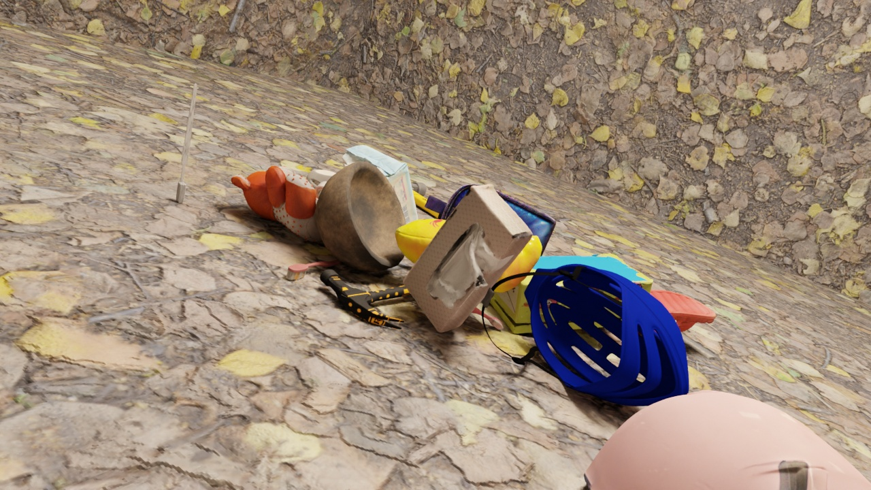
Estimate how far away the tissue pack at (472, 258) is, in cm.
76.4
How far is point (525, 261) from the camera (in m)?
0.836
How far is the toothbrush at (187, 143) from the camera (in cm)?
91.4
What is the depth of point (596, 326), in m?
0.679
